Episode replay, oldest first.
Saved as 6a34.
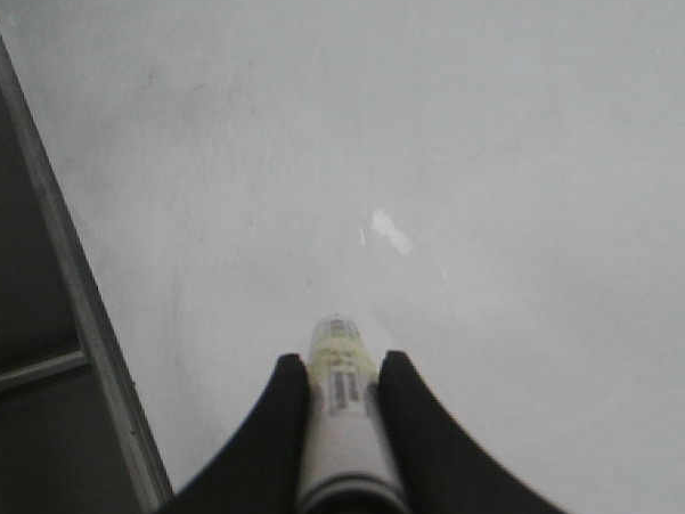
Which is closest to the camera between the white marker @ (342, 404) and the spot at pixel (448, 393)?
white marker @ (342, 404)
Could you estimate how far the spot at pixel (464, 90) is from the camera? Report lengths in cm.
23.3
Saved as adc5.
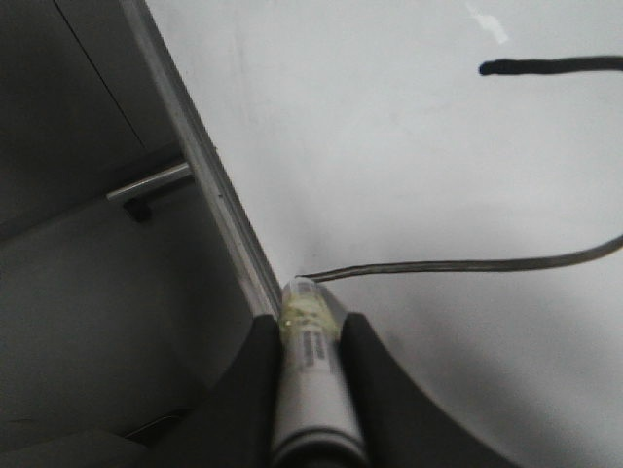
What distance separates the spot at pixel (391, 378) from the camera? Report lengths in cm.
8.4
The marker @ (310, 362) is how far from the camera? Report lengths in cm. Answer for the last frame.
9.2
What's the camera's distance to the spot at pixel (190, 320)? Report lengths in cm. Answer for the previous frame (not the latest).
28.5
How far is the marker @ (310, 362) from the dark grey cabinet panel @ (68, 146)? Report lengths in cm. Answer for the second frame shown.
118.2
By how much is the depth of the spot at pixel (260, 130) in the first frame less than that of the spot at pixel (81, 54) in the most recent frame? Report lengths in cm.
59.3
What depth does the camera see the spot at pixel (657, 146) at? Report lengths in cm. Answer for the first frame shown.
18.7
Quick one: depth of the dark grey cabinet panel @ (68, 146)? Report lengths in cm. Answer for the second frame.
110.9
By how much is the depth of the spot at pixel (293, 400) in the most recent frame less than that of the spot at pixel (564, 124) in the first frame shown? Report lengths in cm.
12.3
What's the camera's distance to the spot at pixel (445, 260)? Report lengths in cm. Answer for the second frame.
16.3
